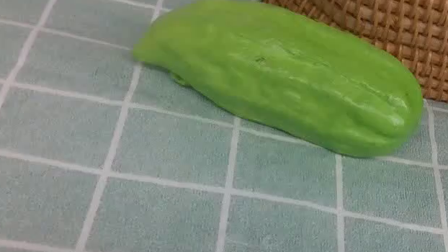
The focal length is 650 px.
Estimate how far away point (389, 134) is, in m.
0.290
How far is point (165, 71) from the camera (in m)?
0.323
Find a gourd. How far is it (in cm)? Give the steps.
Position in the image: (284, 74)
Edge pixels: (262, 124), (302, 15)
Apparent size = √((302 − 262)² + (124 − 15)²) = 116 px
Actual size ≈ 5.3 cm
Distance = focal length × actual size / apparent size = 650 × 5.3 / 116 = 29.7 cm
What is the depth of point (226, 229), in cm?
26.3
